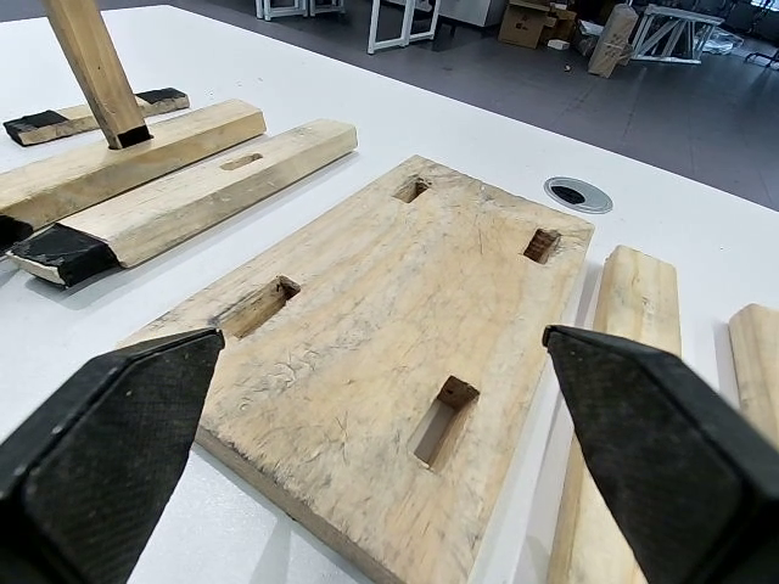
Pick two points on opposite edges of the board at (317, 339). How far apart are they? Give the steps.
Physical span ~ 14.0 cm
Opposite edges: (195, 295), (525, 415)
Apparent span = sqrt((525 - 195)**2 + (415 - 295)**2) = 351 px
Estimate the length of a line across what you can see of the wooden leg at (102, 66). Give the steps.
Physical span ~ 2.5 cm
Opposite edges: (76, 77), (118, 60)
Apparent span = sqrt((118 - 76)**2 + (77 - 60)**2) = 45 px
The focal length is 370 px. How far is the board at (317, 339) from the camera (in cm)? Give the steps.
Distance = focal length * physical span / apparent span = 370 * 14.0 / 351 = 14.8 cm
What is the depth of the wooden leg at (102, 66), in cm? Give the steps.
Distance = focal length * physical span / apparent span = 370 * 2.5 / 45 = 20.6 cm
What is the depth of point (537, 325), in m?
0.169
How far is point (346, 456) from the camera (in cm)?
11.6
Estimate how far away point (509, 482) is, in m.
0.142
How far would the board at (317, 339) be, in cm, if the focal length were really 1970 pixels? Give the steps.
Distance = focal length * physical span / apparent span = 1970 * 14.0 / 351 = 78.6 cm
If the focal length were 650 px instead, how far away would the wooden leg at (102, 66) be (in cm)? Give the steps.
Distance = focal length * physical span / apparent span = 650 * 2.5 / 45 = 36.1 cm
